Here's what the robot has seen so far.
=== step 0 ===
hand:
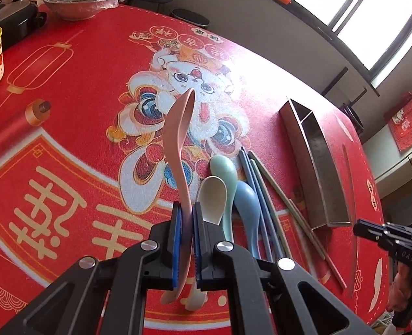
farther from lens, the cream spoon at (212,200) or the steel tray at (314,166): The steel tray.
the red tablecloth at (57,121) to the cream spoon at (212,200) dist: 21.4 centimetres.
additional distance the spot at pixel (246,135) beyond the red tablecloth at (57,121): 13.1 centimetres.
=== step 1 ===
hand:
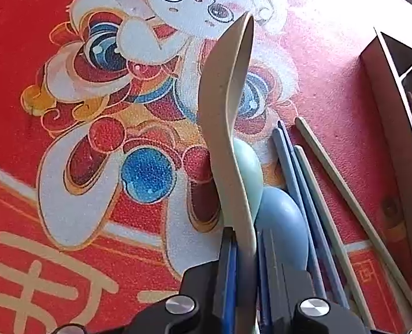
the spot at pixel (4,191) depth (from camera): 18.5 centimetres.
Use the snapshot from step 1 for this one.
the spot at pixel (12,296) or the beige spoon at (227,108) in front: The beige spoon at (227,108).
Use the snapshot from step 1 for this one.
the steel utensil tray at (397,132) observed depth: 30.3 centimetres.
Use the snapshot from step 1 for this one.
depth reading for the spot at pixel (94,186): 20.7 centimetres.
